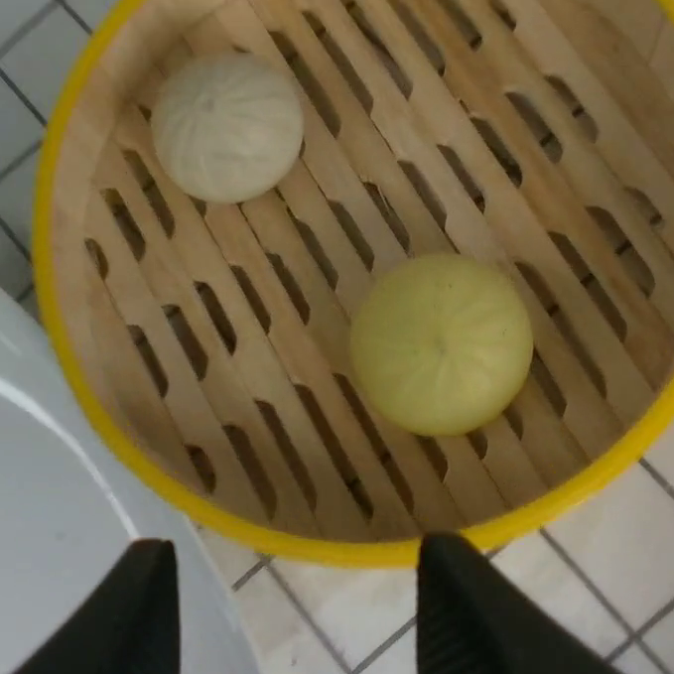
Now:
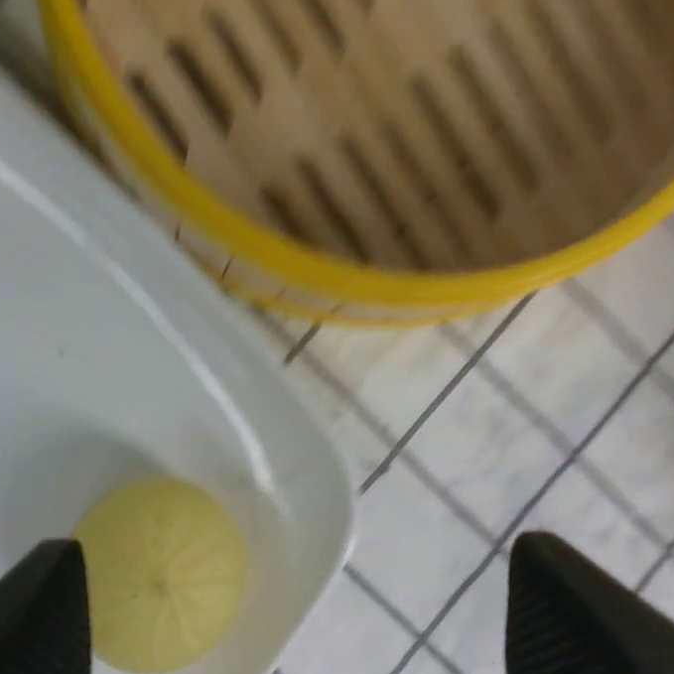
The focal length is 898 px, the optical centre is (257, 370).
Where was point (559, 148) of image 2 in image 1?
[497, 417]
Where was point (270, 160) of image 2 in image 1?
[235, 405]
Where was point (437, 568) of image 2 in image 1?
out of view
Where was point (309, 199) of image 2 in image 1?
[266, 440]
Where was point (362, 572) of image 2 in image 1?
out of view
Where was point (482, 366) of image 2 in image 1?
hidden
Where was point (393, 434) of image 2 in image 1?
[348, 660]
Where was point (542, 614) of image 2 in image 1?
on the gripper
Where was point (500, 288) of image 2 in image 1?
[361, 556]
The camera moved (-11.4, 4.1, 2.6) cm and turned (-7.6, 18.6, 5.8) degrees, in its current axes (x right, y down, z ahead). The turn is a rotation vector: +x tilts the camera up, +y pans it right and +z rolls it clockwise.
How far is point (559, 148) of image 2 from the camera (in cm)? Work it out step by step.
Match in image 1: (497, 417)
Lens distortion: small
Without the rotation = (497, 417) rotated by (7.6, -18.6, -5.8) degrees = (198, 288)
Shift in x = 198 - 559 = -361 px
Pixels from centre = 198 - 257 = -59 px
Depth = (focal length * move right - pixels from centre * move ahead) / shift = (898 * (-11.4) - (-59) * 2.6) / (-361) = (-10237.2 - (-153.4)) / (-361) = -10083.8 / (-361) = 27.9 cm
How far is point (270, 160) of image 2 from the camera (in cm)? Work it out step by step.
Match in image 1: (235, 405)
Lens distortion: small
Without the rotation = (235, 405) rotated by (7.6, -18.6, -5.8) degrees = (-73, 301)
Shift in x = -73 - 270 = -343 px
Pixels from centre = -73 - 257 = -330 px
Depth = (focal length * move right - pixels from centre * move ahead) / shift = (898 * (-11.4) - (-330) * 2.6) / (-343) = (-10237.2 - (-858)) / (-343) = -9379.2 / (-343) = 27.3 cm
